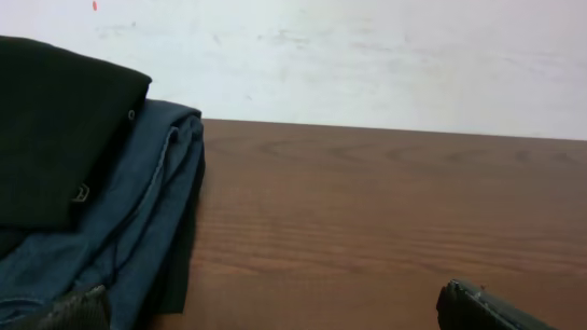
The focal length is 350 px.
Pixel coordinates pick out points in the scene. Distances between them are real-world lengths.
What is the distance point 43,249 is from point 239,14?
445mm

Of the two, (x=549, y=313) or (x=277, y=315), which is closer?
(x=277, y=315)

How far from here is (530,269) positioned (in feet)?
1.23

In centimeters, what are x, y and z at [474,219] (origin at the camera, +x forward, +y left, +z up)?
(44.2, -22.4, -6.8)

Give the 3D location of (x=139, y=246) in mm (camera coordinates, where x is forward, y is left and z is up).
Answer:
(237, 108, -57)

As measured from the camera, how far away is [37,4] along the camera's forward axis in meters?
0.50

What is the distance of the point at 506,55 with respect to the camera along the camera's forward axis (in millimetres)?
628

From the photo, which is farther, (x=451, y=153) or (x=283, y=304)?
(x=451, y=153)

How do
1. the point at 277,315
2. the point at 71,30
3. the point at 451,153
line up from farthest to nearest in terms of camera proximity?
the point at 451,153
the point at 71,30
the point at 277,315

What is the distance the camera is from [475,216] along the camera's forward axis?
44.9 cm

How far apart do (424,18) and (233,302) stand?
1.725 ft

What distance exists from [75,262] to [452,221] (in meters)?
0.40

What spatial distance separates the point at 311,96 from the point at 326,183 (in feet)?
0.68

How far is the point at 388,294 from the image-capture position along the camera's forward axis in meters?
0.32

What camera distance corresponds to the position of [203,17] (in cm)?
53.6

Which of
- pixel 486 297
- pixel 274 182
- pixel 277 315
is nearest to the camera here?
pixel 486 297

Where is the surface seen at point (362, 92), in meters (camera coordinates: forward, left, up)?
(0.627, -0.120, 0.128)

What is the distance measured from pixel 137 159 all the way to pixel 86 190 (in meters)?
0.05

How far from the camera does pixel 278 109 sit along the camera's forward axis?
62.2cm

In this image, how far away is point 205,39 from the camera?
1.807 feet

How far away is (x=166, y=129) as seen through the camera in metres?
0.29

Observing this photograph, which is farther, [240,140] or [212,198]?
[240,140]

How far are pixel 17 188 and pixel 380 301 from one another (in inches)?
11.50
